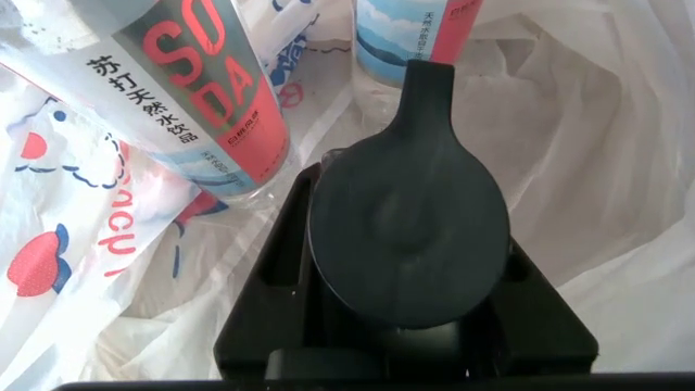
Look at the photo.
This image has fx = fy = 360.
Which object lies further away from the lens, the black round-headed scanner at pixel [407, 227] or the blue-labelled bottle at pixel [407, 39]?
blue-labelled bottle

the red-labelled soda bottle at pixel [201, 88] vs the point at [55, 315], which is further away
point at [55, 315]

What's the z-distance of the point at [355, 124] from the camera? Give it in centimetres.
21.3

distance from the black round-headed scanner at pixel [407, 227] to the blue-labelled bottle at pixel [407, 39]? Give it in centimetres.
10.4

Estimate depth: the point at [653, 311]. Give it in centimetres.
18.0

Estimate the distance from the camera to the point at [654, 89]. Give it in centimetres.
18.4

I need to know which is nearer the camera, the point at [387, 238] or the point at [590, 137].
point at [387, 238]

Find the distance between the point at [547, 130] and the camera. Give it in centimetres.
20.5

